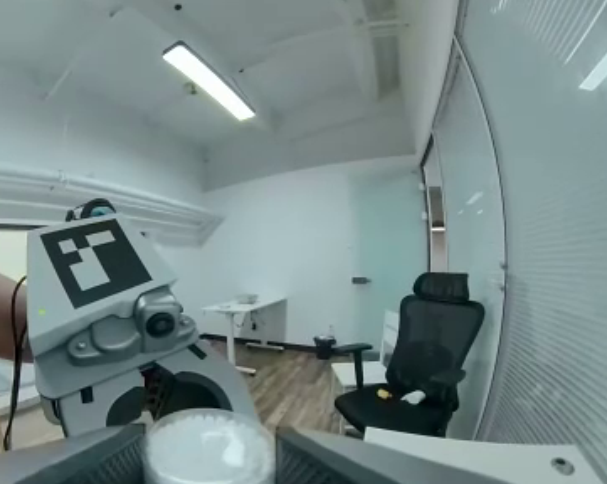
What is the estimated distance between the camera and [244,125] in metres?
3.650

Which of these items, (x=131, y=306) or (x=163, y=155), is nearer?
(x=131, y=306)

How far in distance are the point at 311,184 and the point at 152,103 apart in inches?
87.13

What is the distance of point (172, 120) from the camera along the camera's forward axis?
307.2 centimetres

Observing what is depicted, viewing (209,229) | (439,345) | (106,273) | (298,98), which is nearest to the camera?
(106,273)

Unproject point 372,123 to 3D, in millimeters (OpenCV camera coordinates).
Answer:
(908, -1488, 3351)

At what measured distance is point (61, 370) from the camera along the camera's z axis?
77 millimetres

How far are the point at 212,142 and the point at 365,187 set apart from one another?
2367 millimetres

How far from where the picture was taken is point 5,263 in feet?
4.139

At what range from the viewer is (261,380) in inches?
91.72

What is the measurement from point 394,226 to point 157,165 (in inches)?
119.23

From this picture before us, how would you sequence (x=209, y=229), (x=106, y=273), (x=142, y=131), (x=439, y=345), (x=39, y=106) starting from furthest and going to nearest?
(x=209, y=229) > (x=142, y=131) > (x=39, y=106) > (x=439, y=345) > (x=106, y=273)

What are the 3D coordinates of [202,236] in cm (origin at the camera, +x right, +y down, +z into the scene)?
(-156.3, -13.5, 385.6)

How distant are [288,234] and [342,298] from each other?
1.073 m

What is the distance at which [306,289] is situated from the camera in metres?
3.339

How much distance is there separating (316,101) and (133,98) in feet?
7.556

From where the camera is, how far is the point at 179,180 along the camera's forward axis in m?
3.405

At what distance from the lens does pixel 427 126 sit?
236.1 cm

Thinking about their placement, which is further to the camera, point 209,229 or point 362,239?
point 209,229

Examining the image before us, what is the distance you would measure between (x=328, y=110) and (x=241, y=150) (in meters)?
1.347

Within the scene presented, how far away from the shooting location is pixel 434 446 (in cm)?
49.6

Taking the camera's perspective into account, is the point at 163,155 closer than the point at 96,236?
No

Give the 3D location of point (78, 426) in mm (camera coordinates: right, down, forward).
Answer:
(-101, 85, 67)
